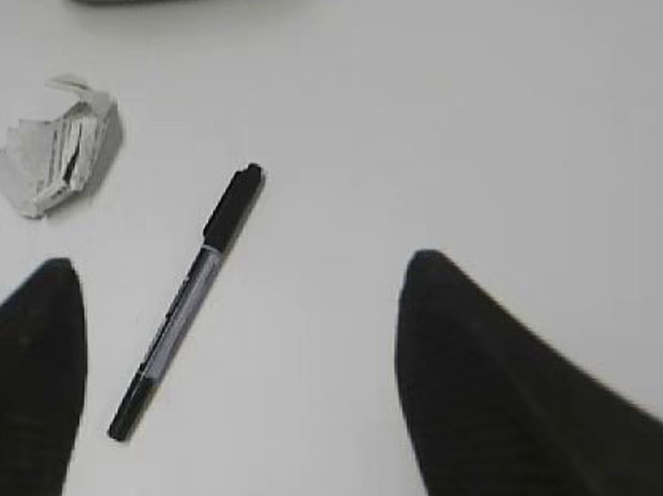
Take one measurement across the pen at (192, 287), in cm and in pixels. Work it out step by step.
True size ≈ 13.6 cm
Endpoints: (116, 440), (254, 164)
Size in the image = √((254 − 116)² + (440 − 164)²) = 309 px
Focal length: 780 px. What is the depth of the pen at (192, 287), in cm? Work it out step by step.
Depth = focal length × true size / size in the image = 780 × 13.6 / 309 = 34.3 cm
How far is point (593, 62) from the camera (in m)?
0.393
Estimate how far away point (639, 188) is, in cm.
35.5
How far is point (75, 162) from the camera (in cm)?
37.9
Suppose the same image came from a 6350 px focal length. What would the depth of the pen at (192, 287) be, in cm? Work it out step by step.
Depth = focal length × true size / size in the image = 6350 × 13.6 / 309 = 279.5 cm
